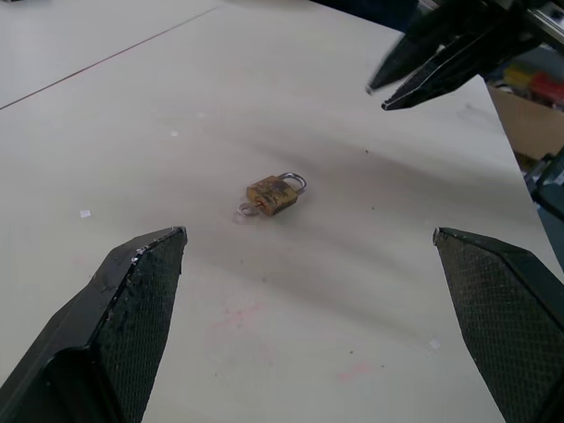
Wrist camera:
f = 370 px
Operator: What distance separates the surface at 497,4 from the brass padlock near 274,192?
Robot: About 14.7 centimeters
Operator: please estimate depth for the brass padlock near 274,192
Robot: About 21.2 centimeters
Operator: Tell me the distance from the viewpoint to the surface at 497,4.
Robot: About 17.7 centimeters
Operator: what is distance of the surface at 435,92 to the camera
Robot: About 19.6 centimeters
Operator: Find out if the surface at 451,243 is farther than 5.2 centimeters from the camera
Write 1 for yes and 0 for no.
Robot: 1
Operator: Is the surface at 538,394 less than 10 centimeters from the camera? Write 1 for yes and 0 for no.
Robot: 1
